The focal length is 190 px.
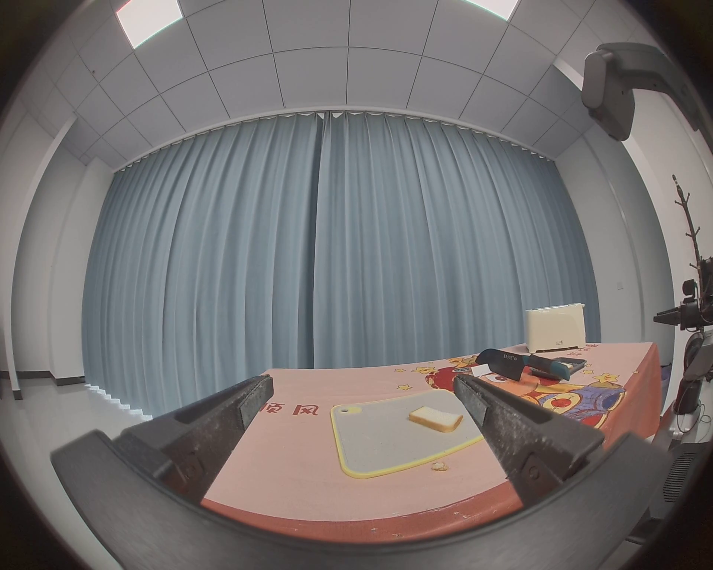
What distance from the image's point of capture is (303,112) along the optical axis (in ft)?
4.939

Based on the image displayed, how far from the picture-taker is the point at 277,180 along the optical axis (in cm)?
132.0

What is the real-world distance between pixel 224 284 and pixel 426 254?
1.419 m

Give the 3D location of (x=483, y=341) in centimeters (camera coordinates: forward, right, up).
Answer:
(124.1, 92.6, -41.5)

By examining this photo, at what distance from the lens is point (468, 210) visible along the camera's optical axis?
4.610 ft

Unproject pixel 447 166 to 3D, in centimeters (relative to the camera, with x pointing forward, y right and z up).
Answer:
(148.1, 81.4, 106.6)

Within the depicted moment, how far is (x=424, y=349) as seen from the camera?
3.890 feet

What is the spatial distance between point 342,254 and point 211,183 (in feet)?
4.389

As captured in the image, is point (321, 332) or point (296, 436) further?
point (321, 332)

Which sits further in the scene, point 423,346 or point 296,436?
point 423,346

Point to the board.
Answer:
[370, 446]

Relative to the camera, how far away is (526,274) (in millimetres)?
1344

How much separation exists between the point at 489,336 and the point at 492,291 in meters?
0.347

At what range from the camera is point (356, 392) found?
0.431 metres

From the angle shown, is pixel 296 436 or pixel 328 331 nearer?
pixel 296 436

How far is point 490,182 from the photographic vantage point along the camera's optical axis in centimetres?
149.0

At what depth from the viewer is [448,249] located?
132.6 cm

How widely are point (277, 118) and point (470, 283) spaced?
2.318 metres
